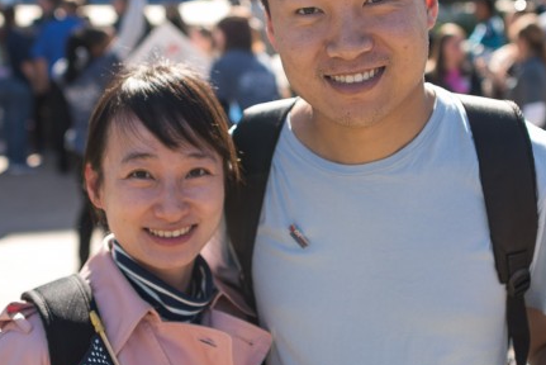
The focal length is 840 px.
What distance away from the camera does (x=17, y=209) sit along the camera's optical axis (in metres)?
8.85

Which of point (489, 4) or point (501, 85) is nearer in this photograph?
point (501, 85)

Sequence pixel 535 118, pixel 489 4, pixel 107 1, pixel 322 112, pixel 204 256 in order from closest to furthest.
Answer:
pixel 322 112, pixel 204 256, pixel 535 118, pixel 489 4, pixel 107 1

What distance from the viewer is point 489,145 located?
159 cm

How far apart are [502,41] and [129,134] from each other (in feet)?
29.8

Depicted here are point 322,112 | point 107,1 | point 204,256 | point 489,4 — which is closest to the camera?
point 322,112

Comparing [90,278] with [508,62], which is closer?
[90,278]

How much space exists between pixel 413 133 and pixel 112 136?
0.62 metres

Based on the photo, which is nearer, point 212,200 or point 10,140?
point 212,200

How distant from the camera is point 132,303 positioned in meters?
1.63

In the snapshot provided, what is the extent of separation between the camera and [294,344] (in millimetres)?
1648

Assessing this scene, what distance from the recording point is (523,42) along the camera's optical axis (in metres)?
7.14

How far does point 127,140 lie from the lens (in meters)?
1.70

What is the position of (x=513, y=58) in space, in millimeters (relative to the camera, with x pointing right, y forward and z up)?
(2152, 7418, 1105)

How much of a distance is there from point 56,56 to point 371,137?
8658 mm

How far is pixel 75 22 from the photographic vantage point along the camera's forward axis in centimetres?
939

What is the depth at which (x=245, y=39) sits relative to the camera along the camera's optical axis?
6030 mm

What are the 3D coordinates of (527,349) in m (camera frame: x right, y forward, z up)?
(0.50, 1.64, -0.33)

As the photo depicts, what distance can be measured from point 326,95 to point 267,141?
0.26 m

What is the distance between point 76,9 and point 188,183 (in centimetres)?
854

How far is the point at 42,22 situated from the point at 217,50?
4343 mm

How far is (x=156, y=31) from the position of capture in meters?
5.42

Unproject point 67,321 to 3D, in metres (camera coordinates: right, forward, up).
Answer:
(-0.38, 1.58, -0.26)
